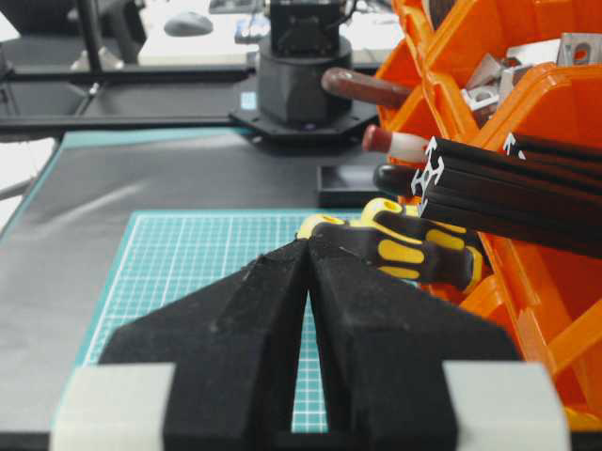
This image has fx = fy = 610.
Of the spot at 139,378 and the spot at 102,76, the one sitting further away is the spot at 102,76.
The camera's distance to the spot at 256,377 comes out to eight centimetres.
Of the spot at 59,125 and the spot at 261,363, the one sitting further away is the spot at 59,125.
The spot at 344,152 is at a depth of sixty-four centimetres.
From where the picture was taken, the spot at 324,121 is about sixty-five centimetres away.
A string stretched from the spot at 344,152 to the spot at 324,121 would measure four centimetres.
